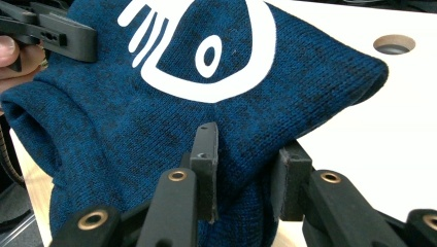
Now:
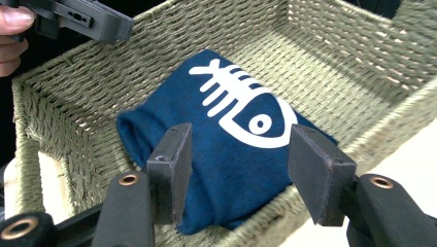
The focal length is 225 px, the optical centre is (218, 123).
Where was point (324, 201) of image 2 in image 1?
on the gripper
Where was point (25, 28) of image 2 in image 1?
moved
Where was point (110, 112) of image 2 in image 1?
hidden
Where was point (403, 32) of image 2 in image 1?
out of view
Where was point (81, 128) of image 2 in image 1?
hidden
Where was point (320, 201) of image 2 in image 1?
on the gripper
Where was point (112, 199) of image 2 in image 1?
on the gripper
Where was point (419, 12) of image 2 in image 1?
out of view
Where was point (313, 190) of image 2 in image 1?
on the gripper
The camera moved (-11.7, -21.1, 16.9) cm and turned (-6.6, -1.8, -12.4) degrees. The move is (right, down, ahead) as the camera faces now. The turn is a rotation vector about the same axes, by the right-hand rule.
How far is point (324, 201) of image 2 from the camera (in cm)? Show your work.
Same point in image 1: it moves with the camera, so can't triangulate
Estimated depth ≈ 7.2 cm
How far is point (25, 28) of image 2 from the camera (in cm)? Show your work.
Same point in image 1: it moved, so can't triangulate
Estimated depth ≈ 16.7 cm
